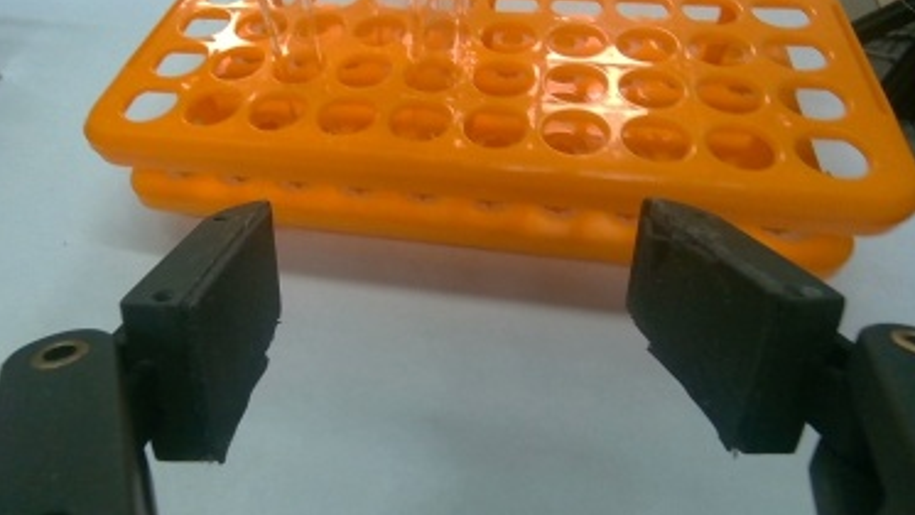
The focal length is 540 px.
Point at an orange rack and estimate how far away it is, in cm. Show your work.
Pixel: (535, 131)
Edge pixels: (119, 75), (895, 122)
Size in the image = √((895 - 119)² + (122 - 75)²) = 777 px
Actual size ≈ 24.0 cm
Depth = focal length · actual size / size in the image = 540 · 24.0 / 777 = 16.7 cm
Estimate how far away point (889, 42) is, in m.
1.223
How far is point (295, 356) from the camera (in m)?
0.171
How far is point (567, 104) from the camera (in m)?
0.158
